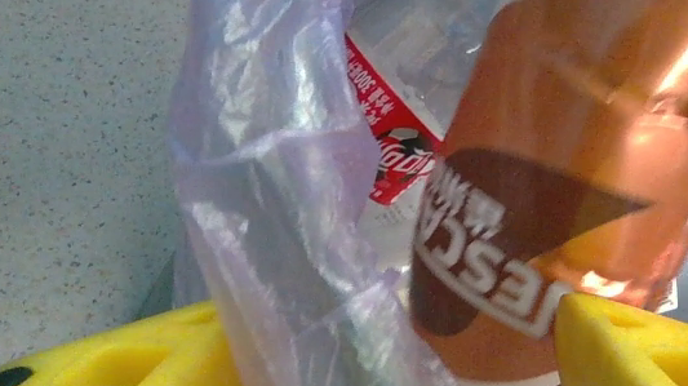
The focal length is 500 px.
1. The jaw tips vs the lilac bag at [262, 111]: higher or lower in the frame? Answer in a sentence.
The jaw tips are lower in the frame.
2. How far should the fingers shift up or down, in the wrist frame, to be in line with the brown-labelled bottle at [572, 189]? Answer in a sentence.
In the gripper frame, the vertical correction needed to align with the brown-labelled bottle at [572, 189] is 26 mm up.
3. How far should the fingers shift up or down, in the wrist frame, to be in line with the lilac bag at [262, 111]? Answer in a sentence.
In the gripper frame, the vertical correction needed to align with the lilac bag at [262, 111] is 44 mm up.
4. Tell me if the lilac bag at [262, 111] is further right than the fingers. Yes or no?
no
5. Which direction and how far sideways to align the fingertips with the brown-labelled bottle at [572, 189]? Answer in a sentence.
The TCP must translate sideways to align with the brown-labelled bottle at [572, 189], by 28 mm right.
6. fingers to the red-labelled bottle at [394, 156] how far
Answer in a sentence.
Measured from the fingertips, the red-labelled bottle at [394, 156] is 83 mm away.
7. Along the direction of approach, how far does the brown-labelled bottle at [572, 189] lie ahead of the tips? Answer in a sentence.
The approach-axis offset between the TCP and the brown-labelled bottle at [572, 189] is 6 mm.
